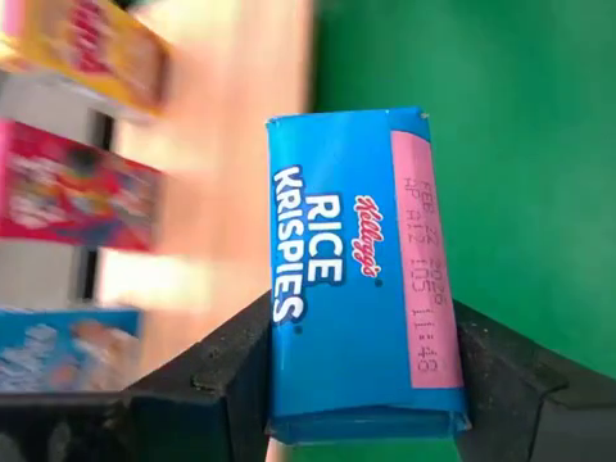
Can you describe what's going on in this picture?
A dark gripper is holding up a small box close to the camera, with its printed end in view. Behind it, out of focus, are a green surface, a pale wood-like strip and several colourful boxes along the left side.
What distance is the spot at (427, 263) from the camera at (inches)?
3.3
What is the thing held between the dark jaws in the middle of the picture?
It is a small box of Kellogg's Rice Krispies cereal.
What's the straight distance from the spot at (427, 263) over to point (207, 58) (inches)?
12.9
Let me check the distance from point (213, 44) to point (534, 39). Report lengths in inches.
9.7
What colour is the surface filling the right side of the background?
The surface on the right side of the background is green.
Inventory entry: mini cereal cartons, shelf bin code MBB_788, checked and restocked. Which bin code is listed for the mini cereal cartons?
MBB_788
Find which of point (213, 44) and point (534, 39) lies farther from the camera.
point (213, 44)
